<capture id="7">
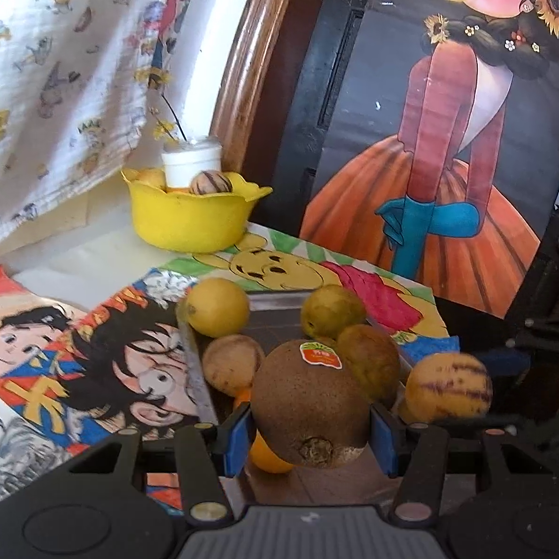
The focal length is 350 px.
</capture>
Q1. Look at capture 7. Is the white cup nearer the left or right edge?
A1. left

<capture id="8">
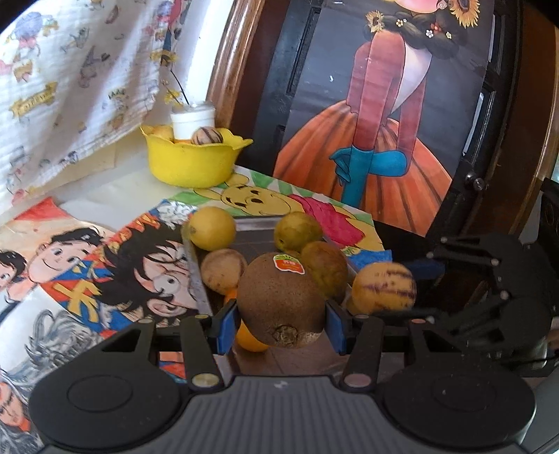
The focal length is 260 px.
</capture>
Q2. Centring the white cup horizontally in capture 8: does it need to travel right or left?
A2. right

